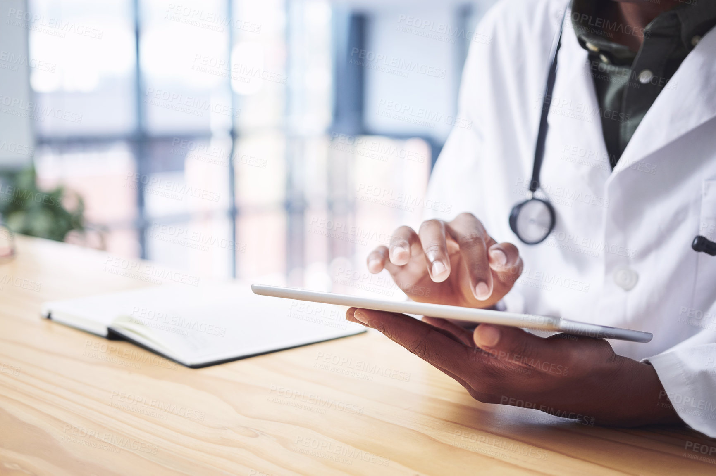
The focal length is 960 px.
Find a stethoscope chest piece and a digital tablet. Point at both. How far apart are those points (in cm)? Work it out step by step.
Stethoscope chest piece: pixel (533, 220), depth ≈ 78.4 cm
Digital tablet: pixel (457, 313), depth ≈ 53.1 cm
Gap in the image plane ≈ 10.4 cm
Depth gap = 78.4 - 53.1 = 25.3 cm
Straight-line distance = √(gap in the image plane² + depth gap²) = √(10.4² + 25.3²) = 27.4 cm
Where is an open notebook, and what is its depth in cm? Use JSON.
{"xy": [203, 320], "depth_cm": 73.5}
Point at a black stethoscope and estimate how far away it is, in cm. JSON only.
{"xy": [533, 208], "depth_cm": 78.3}
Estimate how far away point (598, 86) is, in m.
0.800
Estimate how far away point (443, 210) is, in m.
0.879
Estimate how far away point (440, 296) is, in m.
0.676
